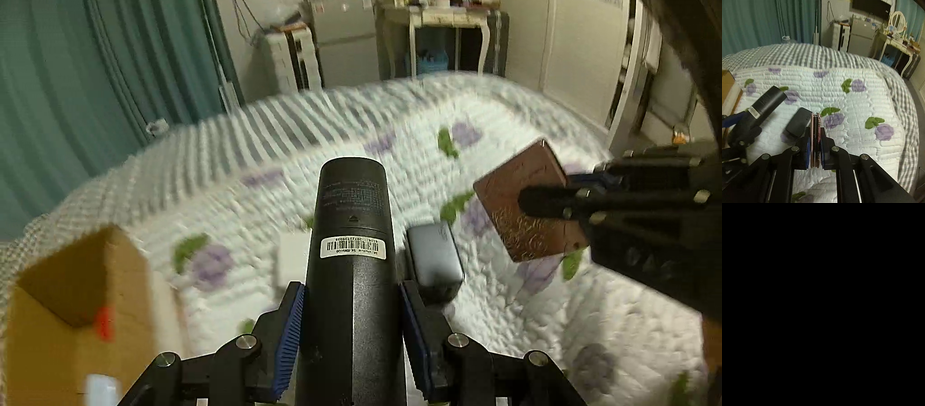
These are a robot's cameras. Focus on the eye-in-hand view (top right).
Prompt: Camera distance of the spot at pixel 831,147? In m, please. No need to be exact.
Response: 0.08 meters

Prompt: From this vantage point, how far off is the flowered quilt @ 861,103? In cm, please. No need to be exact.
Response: 22 centimeters

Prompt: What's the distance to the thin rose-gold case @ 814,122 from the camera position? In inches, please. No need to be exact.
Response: 4 inches

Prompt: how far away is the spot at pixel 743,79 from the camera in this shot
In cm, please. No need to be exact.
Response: 25 centimeters

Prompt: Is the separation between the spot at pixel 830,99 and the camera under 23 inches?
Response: yes

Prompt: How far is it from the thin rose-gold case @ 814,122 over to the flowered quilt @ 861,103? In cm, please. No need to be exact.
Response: 15 centimeters

